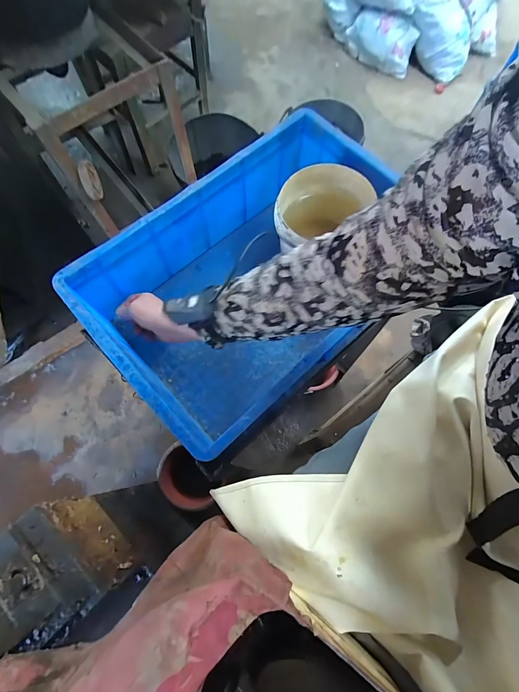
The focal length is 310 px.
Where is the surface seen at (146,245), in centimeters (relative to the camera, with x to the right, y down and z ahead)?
(-18.1, -15.7, 51.8)

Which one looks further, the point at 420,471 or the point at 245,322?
the point at 245,322

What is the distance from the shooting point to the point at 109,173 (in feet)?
4.111

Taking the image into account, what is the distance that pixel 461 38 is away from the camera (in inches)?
71.69

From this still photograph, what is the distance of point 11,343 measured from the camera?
1.126 metres

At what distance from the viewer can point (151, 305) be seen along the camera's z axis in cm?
47.3

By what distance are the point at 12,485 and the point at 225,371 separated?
3.574 feet

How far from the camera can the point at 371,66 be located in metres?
1.995

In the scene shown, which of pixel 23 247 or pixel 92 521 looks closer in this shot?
pixel 92 521

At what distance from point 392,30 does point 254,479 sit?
2.576 m

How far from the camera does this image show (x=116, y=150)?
1.511 meters

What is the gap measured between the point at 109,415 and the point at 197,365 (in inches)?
30.85

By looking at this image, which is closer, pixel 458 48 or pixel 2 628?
pixel 2 628

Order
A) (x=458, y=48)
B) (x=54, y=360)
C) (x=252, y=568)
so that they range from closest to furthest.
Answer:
(x=252, y=568)
(x=54, y=360)
(x=458, y=48)

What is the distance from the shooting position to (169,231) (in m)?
0.529

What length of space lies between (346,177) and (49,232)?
903mm

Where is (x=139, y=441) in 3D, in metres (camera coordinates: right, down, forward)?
(-0.434, 0.354, 1.086)

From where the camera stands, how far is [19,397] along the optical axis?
1169mm

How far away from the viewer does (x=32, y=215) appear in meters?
0.925

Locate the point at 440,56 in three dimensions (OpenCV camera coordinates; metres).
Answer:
(1.006, -1.584, 1.862)

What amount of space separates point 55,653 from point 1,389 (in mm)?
1188

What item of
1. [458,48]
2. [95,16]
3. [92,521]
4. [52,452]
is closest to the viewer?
[92,521]

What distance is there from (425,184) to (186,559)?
0.403m
